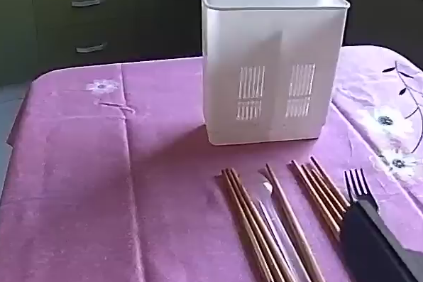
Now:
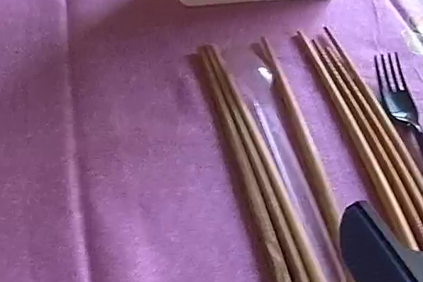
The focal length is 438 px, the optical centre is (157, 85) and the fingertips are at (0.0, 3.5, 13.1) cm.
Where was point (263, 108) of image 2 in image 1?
[266, 206]
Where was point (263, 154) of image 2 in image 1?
[266, 233]
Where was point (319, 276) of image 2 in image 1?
out of view
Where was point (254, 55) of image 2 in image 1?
[261, 175]
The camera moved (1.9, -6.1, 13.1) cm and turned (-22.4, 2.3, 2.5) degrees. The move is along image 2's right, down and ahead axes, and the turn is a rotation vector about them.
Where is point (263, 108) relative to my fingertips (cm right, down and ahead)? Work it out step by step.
Same point in image 1: (266, 206)
Lens distortion: too large to triangulate
Estimated depth ≈ 26.9 cm
Right of the camera ≈ 6.7 cm
Down from the camera ≈ 1.4 cm
From the fingertips = (right, down, depth) − fingertips = (6.7, 1.4, 26.9) − (0.0, 3.5, 13.1) = (6.7, -2.1, 13.8) cm
Would the fingertips close on that exact spot? no
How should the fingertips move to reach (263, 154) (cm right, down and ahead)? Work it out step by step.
Same point in image 1: (266, 233)
Lens distortion: too large to triangulate
Estimated depth ≈ 24.5 cm
Right of the camera ≈ 6.1 cm
Down from the camera ≈ 4.0 cm
From the fingertips = (right, down, depth) − fingertips = (6.1, 4.0, 24.5) − (0.0, 3.5, 13.1) = (6.1, 0.5, 11.4) cm
Would the fingertips close on that exact spot? no
